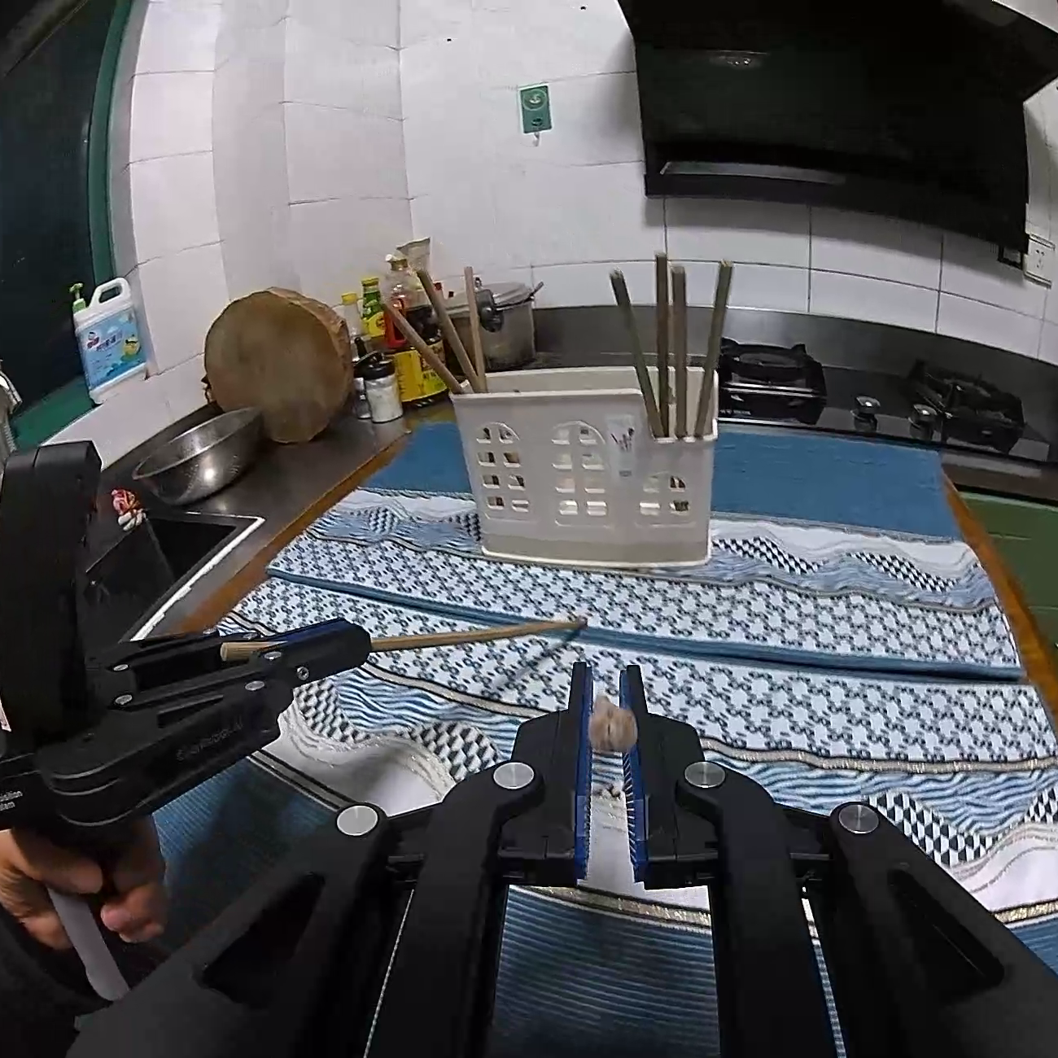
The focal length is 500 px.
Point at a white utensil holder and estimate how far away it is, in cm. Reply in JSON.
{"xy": [570, 479], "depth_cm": 36.6}
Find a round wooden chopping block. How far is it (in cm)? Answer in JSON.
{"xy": [277, 351], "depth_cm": 70.5}
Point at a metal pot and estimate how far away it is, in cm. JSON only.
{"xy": [512, 306], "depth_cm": 95.6}
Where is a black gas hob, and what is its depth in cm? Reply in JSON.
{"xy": [950, 402], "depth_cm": 74.6}
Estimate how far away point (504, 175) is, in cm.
93.7
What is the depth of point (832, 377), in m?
0.937
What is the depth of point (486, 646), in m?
0.339
